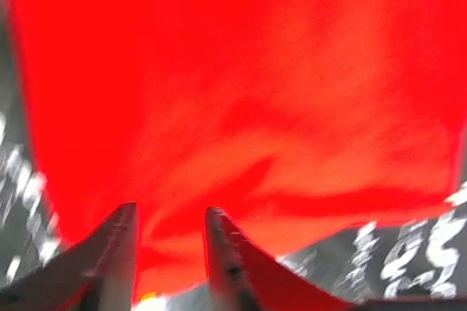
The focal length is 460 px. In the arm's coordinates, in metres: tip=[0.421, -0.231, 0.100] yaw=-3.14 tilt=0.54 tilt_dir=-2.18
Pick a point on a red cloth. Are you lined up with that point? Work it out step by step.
Red cloth: pixel (252, 43)
Where the gripper would land: (117, 126)
Gap right in the picture ≈ 0.065 m
Gap up in the picture ≈ 0.037 m
Picture right, in the arm's axes = (cos(yaw), sin(yaw)) = (cos(-3.14), sin(-3.14)) = (-1.000, -0.002)
Picture up, in the arm's axes = (-sin(yaw), cos(yaw)) = (0.002, -1.000)
Move = gap right × picture right + gap up × picture up = 0.065 × (-1.000, -0.002) + 0.037 × (0.002, -1.000) = (-0.065, -0.037) m
New position = tip + move = (0.421, -0.231) + (-0.065, -0.037) = (0.356, -0.268) m
Distance to move = √((-0.065)² + (-0.037)²) = 0.075 m
Lined up (within 0.02 m)? 0.075 ≥ 0.02, so no
